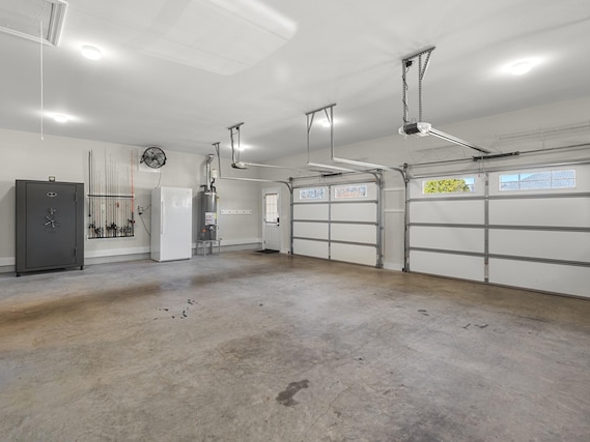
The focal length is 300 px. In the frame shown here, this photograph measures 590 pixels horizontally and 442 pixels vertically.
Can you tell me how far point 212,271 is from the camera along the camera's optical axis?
6074mm

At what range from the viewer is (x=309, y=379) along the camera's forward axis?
2.18 m

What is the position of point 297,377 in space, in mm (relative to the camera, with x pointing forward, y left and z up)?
(2210, -15, -1148)

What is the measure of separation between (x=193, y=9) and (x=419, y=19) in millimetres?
1800

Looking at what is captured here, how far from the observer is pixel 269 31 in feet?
8.53

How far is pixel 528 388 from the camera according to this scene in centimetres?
209

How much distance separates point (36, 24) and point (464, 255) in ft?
20.6

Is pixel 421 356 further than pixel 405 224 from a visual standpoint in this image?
No

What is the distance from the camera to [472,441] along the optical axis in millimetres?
1598

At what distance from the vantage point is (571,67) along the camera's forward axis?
11.0ft

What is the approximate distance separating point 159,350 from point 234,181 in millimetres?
6958

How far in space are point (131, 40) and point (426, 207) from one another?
17.2ft

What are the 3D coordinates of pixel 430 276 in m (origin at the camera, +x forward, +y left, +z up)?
(5.70, -2.57, -1.06)

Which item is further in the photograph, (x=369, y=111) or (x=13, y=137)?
(x=13, y=137)

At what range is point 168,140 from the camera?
6.67 m

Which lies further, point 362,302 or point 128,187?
point 128,187

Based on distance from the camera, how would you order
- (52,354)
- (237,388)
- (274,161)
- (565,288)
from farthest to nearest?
(274,161) → (565,288) → (52,354) → (237,388)

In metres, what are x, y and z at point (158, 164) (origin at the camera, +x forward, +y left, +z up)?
(7.43, 3.39, 1.42)

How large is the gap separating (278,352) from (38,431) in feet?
5.19

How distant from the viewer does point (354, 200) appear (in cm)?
709

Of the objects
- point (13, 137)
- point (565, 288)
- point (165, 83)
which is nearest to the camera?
point (165, 83)

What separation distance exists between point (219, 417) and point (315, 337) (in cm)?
131

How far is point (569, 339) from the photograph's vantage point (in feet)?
9.52
